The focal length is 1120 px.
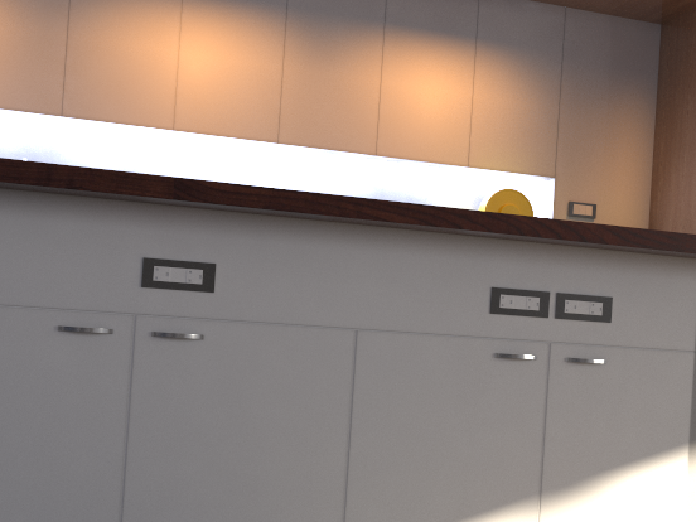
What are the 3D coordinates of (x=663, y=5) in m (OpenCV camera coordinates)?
(1.61, -1.31, 5.67)

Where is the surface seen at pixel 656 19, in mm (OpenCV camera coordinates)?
(1639, -1285, 5906)

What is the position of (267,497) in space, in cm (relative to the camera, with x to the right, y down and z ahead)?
(-19, 56, 262)

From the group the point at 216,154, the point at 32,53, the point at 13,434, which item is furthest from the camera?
the point at 216,154

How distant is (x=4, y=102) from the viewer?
509 cm

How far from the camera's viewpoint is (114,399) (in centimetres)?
255

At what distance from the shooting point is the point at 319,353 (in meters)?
2.67

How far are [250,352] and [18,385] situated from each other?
1.67 ft

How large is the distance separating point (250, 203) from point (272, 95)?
295 centimetres

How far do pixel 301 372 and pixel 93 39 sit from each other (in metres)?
3.02

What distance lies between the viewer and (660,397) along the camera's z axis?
2.91 meters

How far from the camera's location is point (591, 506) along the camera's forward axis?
9.32 feet

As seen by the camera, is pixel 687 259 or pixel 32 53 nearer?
pixel 687 259

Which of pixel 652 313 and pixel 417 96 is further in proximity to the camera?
pixel 417 96

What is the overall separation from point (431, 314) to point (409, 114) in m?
2.96

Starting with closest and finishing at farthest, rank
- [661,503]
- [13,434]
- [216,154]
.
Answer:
[13,434]
[661,503]
[216,154]

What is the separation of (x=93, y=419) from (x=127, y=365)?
0.14 metres

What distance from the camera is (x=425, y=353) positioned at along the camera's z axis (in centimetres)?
274

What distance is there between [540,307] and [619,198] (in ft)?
10.6

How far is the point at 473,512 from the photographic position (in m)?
2.76

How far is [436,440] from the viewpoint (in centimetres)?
274

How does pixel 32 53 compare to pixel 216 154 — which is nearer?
pixel 32 53

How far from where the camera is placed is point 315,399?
267 centimetres
